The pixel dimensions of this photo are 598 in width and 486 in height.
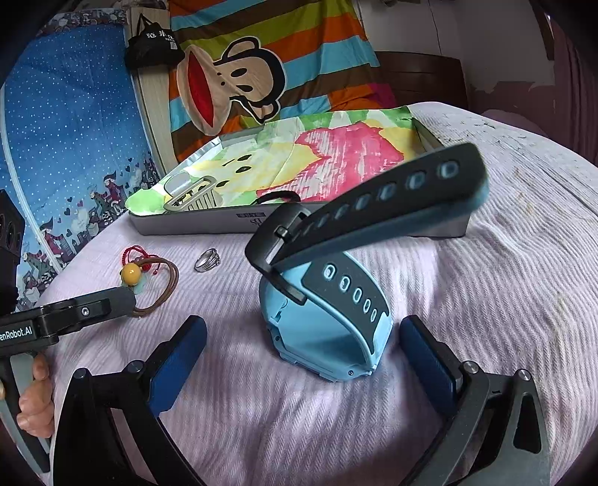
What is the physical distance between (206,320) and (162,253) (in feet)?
0.34

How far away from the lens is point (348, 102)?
981 mm

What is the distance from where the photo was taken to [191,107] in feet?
3.38

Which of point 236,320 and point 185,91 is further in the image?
point 185,91

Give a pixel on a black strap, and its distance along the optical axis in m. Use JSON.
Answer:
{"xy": [329, 299], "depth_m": 0.067}

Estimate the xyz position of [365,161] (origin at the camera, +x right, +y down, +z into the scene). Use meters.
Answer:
(0.075, -0.105, 0.245)

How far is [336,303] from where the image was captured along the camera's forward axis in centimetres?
6.8

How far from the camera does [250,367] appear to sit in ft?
0.32

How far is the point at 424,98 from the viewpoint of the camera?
106.9 centimetres

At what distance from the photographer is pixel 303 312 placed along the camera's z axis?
0.10 metres

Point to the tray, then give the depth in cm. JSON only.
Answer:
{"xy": [336, 168], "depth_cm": 24.3}

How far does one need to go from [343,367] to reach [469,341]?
5.7cm

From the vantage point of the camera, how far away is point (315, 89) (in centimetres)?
102.6

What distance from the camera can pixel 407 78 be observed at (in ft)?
3.36

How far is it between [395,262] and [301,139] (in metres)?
0.27

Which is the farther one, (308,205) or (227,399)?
(308,205)

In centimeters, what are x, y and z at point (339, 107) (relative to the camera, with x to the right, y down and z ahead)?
(19.3, -72.3, 97.7)

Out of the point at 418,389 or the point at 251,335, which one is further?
the point at 251,335

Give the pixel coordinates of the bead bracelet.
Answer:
[150, 279]

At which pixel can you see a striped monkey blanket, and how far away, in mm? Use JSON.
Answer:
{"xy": [239, 78], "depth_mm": 1051}

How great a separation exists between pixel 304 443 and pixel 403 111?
15.19 inches
